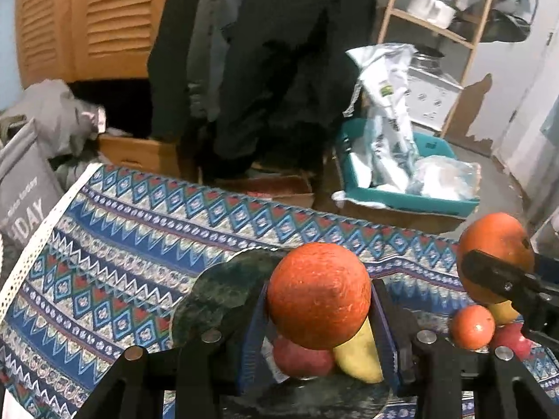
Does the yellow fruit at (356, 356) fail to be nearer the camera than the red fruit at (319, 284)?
Yes.

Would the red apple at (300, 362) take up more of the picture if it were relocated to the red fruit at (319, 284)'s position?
Yes.

